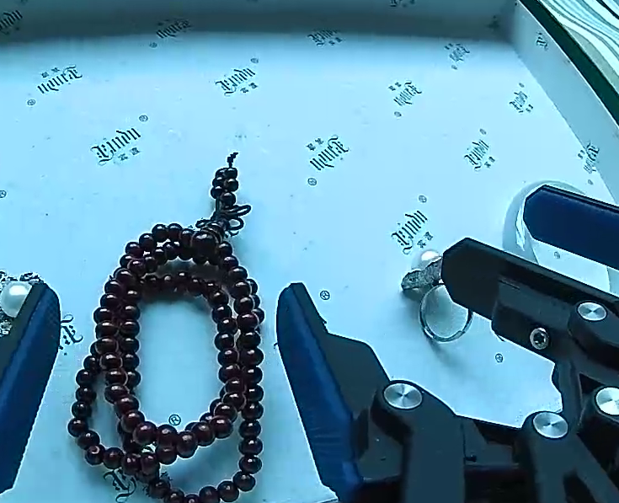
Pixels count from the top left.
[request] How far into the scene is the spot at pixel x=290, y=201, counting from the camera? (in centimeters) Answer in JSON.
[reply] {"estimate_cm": 17.8}
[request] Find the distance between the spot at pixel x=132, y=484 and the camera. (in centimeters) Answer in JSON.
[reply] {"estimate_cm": 11.8}
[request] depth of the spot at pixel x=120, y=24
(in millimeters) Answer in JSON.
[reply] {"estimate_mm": 202}
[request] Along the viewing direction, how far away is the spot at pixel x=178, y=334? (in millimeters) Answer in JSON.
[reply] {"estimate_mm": 143}
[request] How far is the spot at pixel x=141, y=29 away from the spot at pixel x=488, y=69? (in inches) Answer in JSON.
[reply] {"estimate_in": 7.2}
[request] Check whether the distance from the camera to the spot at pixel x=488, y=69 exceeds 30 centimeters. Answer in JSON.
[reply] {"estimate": false}
